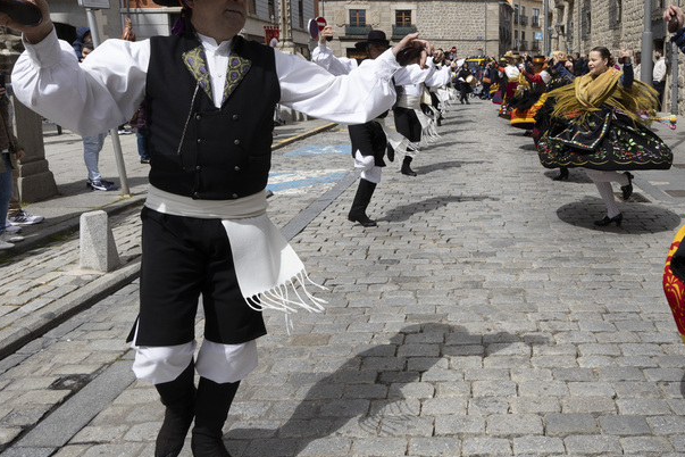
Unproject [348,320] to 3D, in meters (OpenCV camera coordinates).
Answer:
(0.06, 0.60, 4.69)

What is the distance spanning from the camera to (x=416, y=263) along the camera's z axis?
590 cm

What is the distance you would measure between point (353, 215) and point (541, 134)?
228 cm

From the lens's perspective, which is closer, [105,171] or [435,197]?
[435,197]

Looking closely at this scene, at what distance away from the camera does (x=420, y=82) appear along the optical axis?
9.98 metres

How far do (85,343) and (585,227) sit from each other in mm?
4685

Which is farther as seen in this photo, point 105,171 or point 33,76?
point 105,171

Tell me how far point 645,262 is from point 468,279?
1.59 metres

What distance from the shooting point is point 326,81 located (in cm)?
311

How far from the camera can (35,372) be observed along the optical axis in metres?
4.28

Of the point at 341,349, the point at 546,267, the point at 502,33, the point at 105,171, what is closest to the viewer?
the point at 341,349

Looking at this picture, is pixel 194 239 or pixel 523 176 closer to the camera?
pixel 194 239

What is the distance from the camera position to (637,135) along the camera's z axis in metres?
6.52

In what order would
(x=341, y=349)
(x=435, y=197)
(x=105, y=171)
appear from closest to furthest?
(x=341, y=349) → (x=435, y=197) → (x=105, y=171)

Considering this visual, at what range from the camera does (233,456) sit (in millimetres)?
3216

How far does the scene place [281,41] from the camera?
19.2 meters

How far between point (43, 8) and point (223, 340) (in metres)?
1.42

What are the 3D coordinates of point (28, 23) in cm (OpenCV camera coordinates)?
(-106, -71, 246)

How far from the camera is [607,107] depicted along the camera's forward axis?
6.67m

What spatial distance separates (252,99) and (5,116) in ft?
16.1

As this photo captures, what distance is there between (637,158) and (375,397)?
412 centimetres

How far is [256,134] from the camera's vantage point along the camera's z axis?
110 inches

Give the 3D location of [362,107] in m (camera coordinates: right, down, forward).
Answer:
(0.10, -0.56, 3.11)
